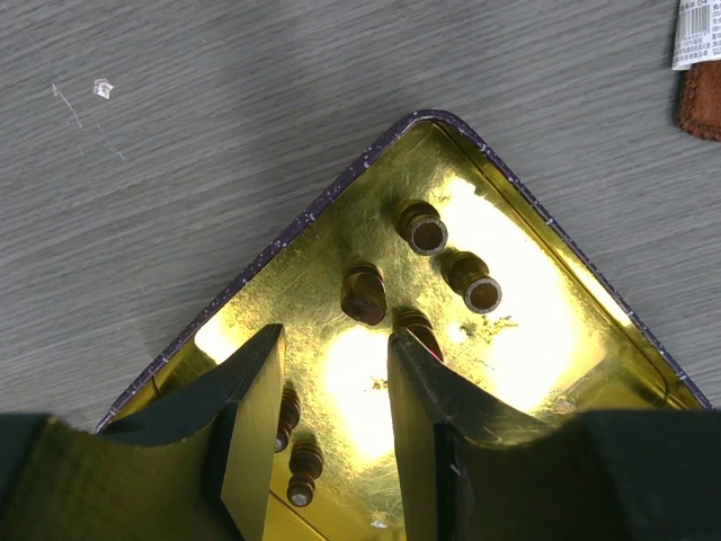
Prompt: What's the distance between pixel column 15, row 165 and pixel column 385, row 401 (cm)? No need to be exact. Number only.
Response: 19

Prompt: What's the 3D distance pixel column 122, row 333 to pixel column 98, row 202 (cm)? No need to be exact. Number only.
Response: 6

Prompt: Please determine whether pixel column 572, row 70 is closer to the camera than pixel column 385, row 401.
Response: Yes.

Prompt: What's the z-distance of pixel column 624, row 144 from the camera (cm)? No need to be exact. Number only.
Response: 19

